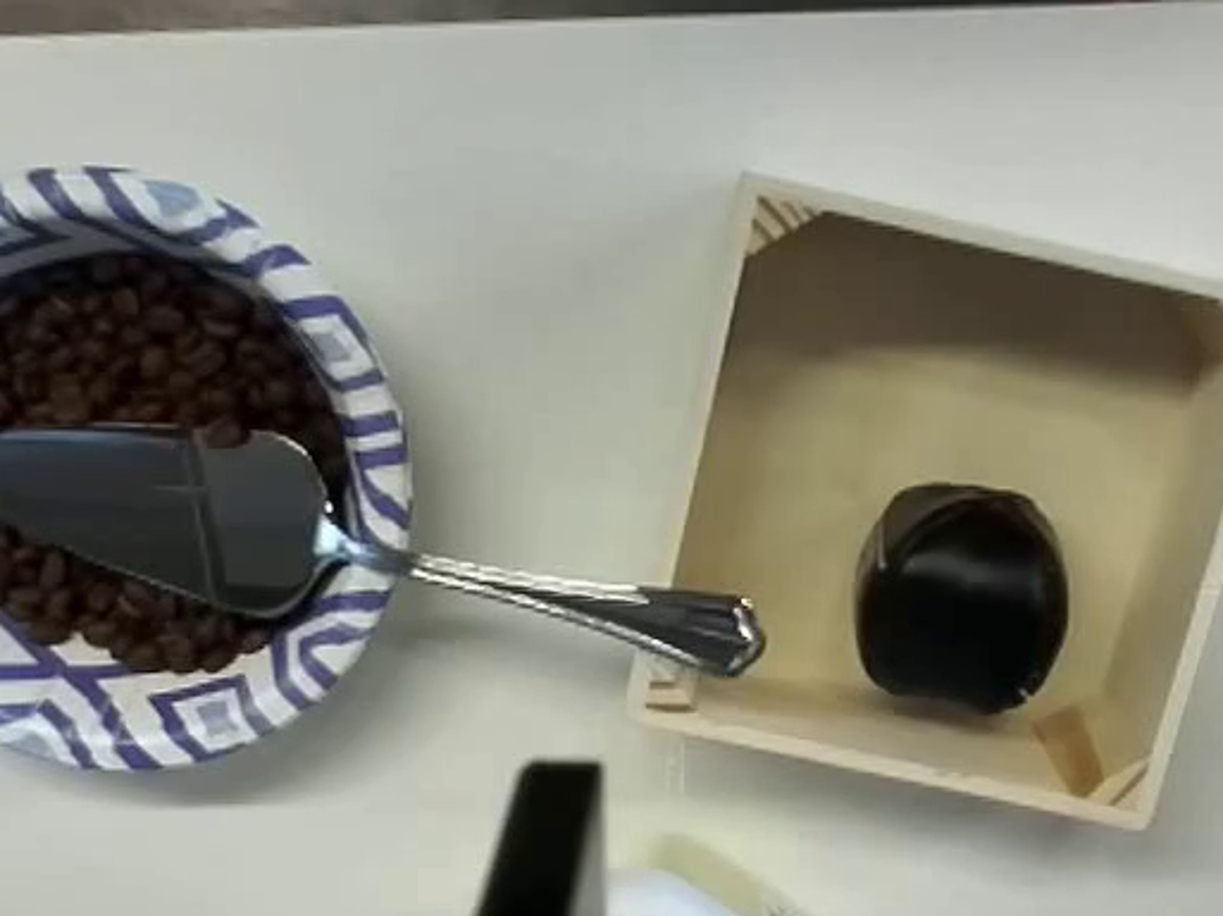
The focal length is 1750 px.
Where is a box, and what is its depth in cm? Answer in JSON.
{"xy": [1214, 561], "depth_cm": 41.4}
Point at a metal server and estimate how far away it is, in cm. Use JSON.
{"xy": [151, 506], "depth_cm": 44.9}
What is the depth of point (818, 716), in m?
0.45
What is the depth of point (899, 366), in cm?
46.3
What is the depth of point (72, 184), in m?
0.41
